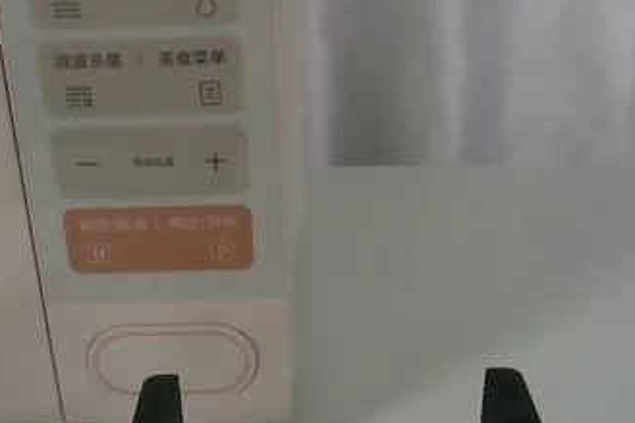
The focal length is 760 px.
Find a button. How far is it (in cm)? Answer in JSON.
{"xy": [213, 358], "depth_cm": 25.7}
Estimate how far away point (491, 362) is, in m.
0.320
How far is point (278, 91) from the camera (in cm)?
22.4
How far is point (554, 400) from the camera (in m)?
0.297
